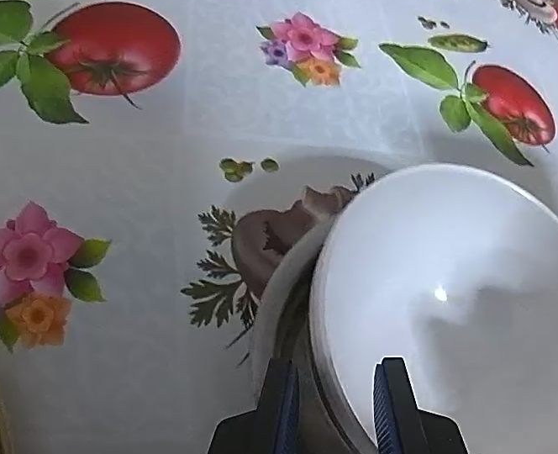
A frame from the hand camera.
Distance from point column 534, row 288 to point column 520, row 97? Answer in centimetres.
About 19 cm
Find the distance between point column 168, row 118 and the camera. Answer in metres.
About 0.23 m
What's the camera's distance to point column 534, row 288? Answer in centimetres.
About 17 cm
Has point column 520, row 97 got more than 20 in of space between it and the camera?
No
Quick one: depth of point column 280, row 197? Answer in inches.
About 9 in
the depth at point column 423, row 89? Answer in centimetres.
About 28 cm
